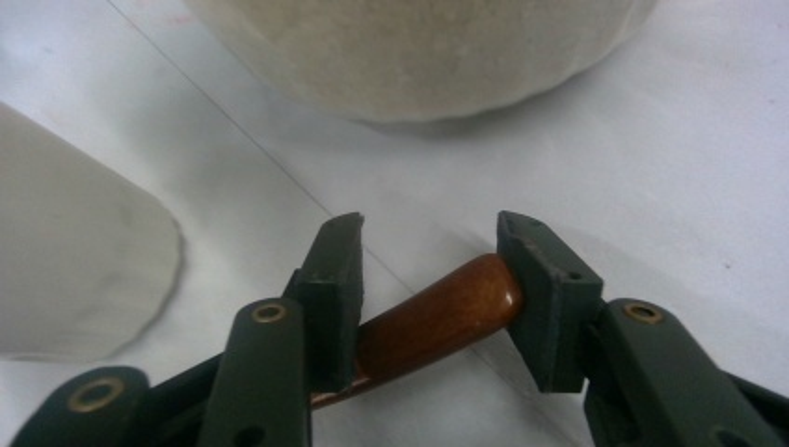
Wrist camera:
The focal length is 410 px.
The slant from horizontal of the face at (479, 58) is 85°.
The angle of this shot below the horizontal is 63°.
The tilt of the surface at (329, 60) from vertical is 4°.
